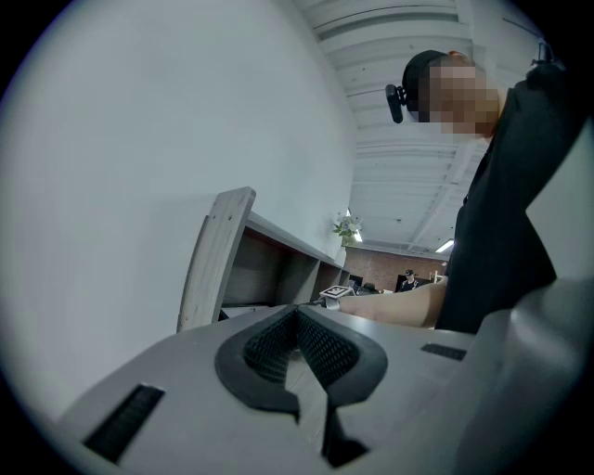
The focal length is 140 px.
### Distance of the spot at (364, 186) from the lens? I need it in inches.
From where the picture was taken, the spot at (364, 186) is about 103.3 in away.

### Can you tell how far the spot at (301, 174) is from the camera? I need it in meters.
From where the picture was taken, the spot at (301, 174) is about 0.542 m away.

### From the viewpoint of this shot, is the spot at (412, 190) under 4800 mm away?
yes

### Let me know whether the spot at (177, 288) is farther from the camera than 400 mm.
no

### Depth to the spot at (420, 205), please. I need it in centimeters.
From the lens, the spot at (420, 205) is about 246.8 cm away.

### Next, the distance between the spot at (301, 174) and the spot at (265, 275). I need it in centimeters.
The spot at (265, 275) lies at a distance from the spot at (301, 174) of about 40.9 cm.

